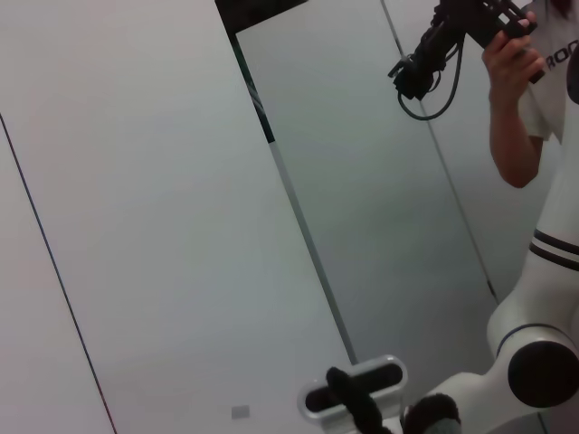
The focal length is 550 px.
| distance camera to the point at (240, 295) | 88.1 cm |
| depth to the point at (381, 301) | 135.0 cm |
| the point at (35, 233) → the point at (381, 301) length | 81.8 cm |
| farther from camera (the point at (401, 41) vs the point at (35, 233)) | the point at (401, 41) |
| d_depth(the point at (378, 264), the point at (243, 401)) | 47.4 cm |
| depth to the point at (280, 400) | 88.3 cm |
